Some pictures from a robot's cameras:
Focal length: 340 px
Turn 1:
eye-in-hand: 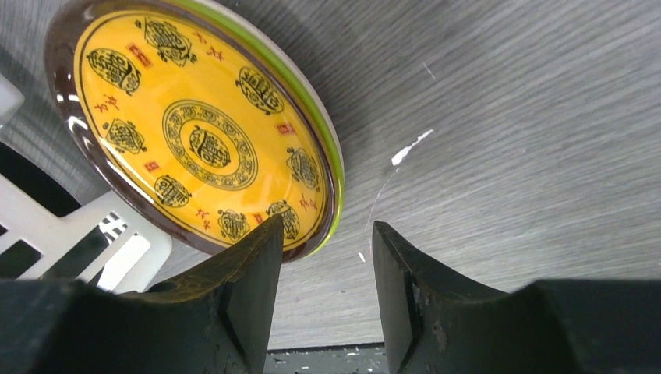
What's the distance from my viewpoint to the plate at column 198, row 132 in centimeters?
approx. 15.9 cm

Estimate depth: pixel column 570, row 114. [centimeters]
approx. 12.4 cm

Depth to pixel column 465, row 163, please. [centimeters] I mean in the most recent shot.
approx. 15.0 cm

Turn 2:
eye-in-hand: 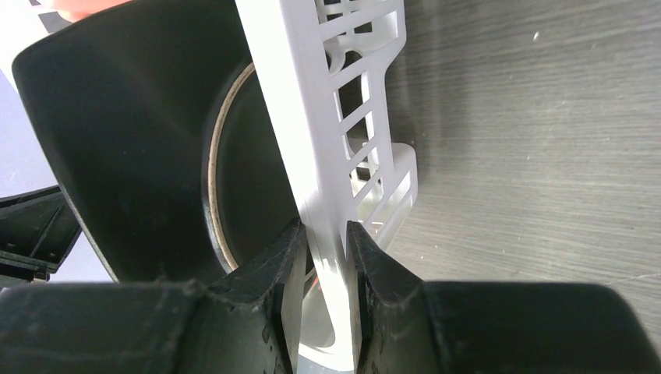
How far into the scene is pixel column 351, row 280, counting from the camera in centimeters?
approx. 13.0 cm

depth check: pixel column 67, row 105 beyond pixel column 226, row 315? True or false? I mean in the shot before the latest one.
true

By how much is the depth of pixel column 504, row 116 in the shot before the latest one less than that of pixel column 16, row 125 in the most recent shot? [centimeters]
48.0 cm

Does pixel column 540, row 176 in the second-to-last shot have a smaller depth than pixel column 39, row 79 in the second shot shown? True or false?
false

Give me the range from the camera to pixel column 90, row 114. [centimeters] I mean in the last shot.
approx. 10.2 cm

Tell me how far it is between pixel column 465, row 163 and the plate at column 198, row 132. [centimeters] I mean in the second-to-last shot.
approx. 12.4 cm

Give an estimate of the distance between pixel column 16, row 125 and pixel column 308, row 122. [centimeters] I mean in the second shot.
approx. 77.2 cm

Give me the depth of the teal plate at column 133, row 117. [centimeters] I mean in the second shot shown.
approx. 10.9 cm

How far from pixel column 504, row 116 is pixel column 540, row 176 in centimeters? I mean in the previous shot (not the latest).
approx. 3.4 cm

